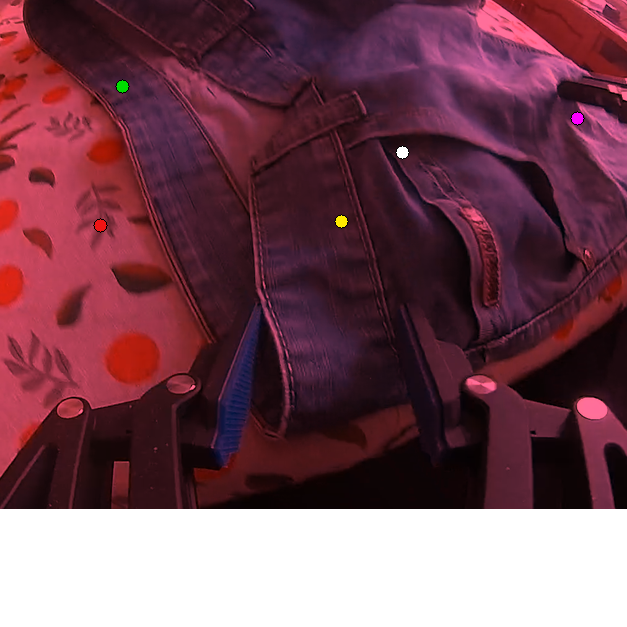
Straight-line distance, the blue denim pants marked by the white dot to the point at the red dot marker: 0.134 m.
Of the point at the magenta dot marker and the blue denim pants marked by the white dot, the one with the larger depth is the point at the magenta dot marker.
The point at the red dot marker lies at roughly 0.147 m from the camera.
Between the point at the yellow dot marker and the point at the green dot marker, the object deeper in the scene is the point at the green dot marker.
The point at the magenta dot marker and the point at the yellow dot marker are 0.173 m apart.
